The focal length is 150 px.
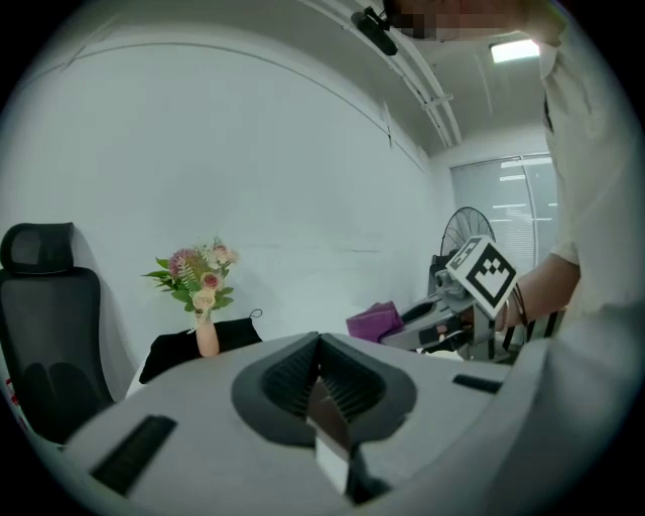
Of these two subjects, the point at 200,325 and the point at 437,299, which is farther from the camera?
the point at 200,325

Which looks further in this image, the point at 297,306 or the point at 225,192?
the point at 297,306

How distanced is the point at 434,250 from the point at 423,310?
209.6 cm

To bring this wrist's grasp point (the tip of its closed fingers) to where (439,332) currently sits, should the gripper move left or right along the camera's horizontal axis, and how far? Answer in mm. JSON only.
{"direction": "right", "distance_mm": 125}

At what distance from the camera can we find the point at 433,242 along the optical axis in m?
1.753

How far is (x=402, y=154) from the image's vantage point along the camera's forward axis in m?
1.238

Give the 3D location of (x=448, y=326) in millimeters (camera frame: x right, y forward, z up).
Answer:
(144, 136, -78)

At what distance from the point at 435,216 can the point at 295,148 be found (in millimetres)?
2112

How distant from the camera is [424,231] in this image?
1.514 meters

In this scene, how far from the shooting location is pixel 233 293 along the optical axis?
0.484 metres

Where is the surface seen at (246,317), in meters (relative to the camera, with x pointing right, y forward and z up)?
(-0.286, 0.509, -0.223)

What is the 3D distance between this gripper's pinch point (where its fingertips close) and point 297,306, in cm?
56.5

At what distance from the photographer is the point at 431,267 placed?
1637 mm

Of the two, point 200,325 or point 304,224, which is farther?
point 304,224

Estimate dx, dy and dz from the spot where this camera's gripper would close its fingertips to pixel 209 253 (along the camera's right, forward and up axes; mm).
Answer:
(-237, 154, 63)

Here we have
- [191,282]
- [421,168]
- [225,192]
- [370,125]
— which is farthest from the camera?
[421,168]

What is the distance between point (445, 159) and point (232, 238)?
9.230 feet

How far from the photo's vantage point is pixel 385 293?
41.48 inches

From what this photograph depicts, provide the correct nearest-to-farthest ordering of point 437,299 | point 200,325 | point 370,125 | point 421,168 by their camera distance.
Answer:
point 437,299
point 200,325
point 370,125
point 421,168

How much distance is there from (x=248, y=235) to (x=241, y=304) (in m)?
0.254

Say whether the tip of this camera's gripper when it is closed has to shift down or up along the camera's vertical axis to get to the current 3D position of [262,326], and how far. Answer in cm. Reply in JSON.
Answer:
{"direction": "down", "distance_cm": 21.4}

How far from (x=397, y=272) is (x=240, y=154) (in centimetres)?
124.3

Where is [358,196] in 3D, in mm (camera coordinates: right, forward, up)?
(204, 839, 364)

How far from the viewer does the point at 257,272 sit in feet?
1.755

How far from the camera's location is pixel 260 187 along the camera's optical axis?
0.523 metres

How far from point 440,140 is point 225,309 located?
3.052m

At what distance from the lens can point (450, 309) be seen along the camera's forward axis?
14.2 centimetres
